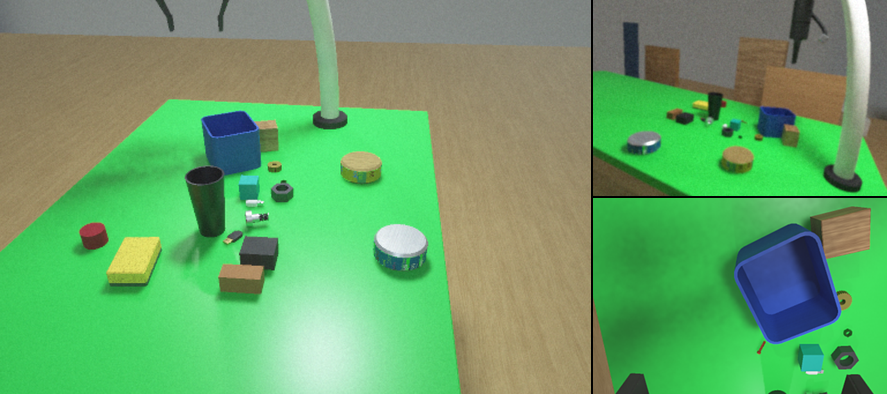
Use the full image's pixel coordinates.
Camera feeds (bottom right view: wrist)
- How far across, left or right, is the cube located at (810,357) from the jaws?
(1) left by 4.3 in (2) right by 4.3 in
- (2)
- What is the vertical displacement of the block located at (843,230) from the gripper axis in the gripper frame?
(1) up by 1.5 in (2) down by 1.5 in
- (1)
- What's the sideways correction so the jaws line up with the nut located at (847,334)?
(1) left by 7.1 in (2) right by 7.1 in
- (2)
